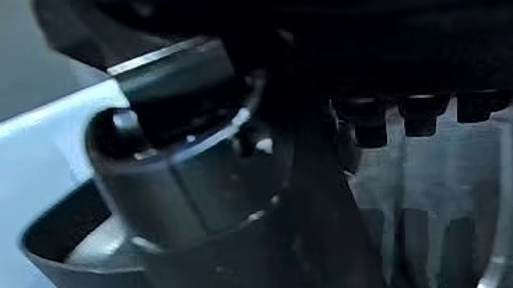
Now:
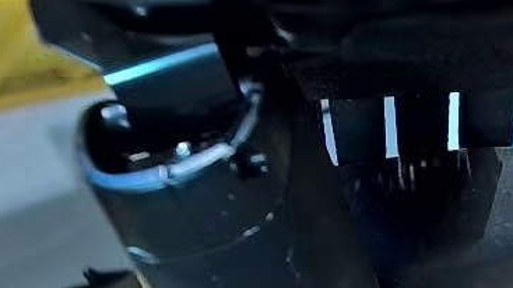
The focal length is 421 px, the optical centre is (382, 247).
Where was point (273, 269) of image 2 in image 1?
on the gripper
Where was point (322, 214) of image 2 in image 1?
on the gripper
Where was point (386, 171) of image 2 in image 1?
moved
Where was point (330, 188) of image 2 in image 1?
on the gripper
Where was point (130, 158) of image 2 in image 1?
on the gripper
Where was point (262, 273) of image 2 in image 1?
on the gripper
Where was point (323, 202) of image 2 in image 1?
on the gripper
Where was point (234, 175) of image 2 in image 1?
on the gripper
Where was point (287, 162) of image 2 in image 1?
on the gripper
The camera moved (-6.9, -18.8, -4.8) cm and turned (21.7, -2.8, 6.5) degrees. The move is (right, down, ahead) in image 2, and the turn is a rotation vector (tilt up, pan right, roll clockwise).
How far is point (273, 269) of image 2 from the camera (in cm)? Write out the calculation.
In image 1: it moves with the camera, so can't triangulate
Depth by eye ≈ 6.5 cm
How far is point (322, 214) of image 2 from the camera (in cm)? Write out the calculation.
In image 1: it moves with the camera, so can't triangulate
Depth by eye ≈ 6.8 cm
